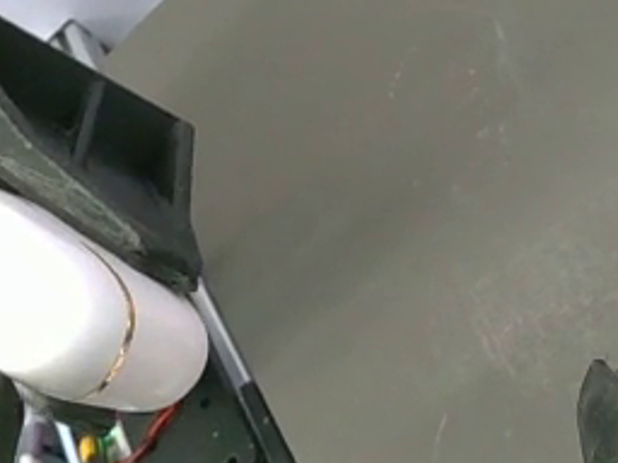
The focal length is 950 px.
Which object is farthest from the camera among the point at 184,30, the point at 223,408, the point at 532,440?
the point at 184,30

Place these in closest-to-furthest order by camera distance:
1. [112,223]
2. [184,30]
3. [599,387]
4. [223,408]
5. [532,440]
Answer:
[599,387] → [112,223] → [532,440] → [223,408] → [184,30]

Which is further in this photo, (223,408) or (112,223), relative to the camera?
(223,408)

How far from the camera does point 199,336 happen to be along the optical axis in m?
0.161

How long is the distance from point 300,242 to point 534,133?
142 millimetres

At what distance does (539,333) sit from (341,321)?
0.359ft

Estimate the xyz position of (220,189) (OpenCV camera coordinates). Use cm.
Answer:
(-5.4, -2.6, 58.2)

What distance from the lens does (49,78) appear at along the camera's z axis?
220 mm

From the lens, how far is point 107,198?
0.560 feet

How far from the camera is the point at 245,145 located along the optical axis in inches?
23.03

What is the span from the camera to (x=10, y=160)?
0.178m

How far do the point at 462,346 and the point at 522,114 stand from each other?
0.124 meters

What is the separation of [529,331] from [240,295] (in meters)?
0.177

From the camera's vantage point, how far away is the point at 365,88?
1.799ft

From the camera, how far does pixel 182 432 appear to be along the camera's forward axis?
516mm

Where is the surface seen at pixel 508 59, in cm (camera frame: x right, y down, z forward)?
(10.6, -9.1, 50.2)

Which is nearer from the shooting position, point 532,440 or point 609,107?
point 532,440

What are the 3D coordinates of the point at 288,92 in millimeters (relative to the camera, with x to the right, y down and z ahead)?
(-12, -85, 582)

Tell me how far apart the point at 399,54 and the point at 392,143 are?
0.188 ft

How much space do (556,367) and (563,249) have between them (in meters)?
0.057

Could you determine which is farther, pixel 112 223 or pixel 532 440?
pixel 532 440

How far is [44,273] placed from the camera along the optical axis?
144 mm

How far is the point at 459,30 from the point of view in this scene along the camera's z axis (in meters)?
0.526
